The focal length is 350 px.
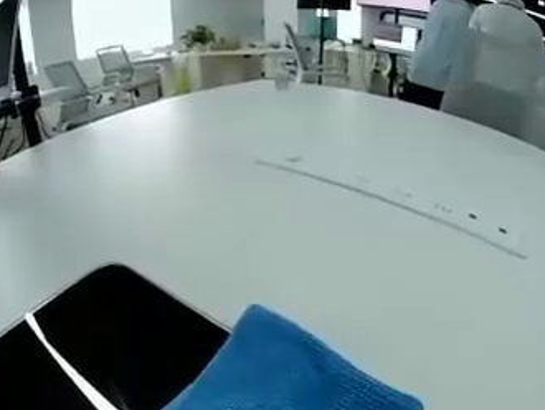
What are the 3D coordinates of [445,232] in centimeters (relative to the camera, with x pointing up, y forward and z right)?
(-1.7, 27.6, 15.0)

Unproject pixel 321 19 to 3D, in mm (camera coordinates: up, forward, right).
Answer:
(2093, 3460, 566)

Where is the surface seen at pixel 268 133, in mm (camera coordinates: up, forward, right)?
(107, 507, -5)

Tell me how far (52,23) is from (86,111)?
246.4 cm

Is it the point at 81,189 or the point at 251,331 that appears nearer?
the point at 251,331

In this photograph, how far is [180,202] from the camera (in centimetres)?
31.0

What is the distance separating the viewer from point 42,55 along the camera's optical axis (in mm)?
3609

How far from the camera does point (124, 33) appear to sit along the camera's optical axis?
4.404 m

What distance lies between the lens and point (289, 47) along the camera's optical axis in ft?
13.631

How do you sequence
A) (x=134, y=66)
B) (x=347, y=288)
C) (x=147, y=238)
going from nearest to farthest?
(x=347, y=288), (x=147, y=238), (x=134, y=66)

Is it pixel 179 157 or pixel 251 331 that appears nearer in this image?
pixel 251 331

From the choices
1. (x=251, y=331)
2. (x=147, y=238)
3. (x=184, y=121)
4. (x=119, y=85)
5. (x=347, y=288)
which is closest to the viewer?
(x=251, y=331)

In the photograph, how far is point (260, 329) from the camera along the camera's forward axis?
13.9 cm

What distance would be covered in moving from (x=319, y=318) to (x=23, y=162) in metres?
0.553

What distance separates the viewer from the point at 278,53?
12.005 ft

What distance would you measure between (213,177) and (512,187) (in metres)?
0.386

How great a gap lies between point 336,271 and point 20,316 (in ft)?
0.706

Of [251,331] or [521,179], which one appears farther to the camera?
[521,179]

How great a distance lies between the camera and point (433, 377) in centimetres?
14.9

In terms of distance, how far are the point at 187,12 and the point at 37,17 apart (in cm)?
237.6

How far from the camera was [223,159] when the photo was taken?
0.409 m

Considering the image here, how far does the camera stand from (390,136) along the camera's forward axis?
52.4 centimetres

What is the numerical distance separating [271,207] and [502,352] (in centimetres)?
21.2
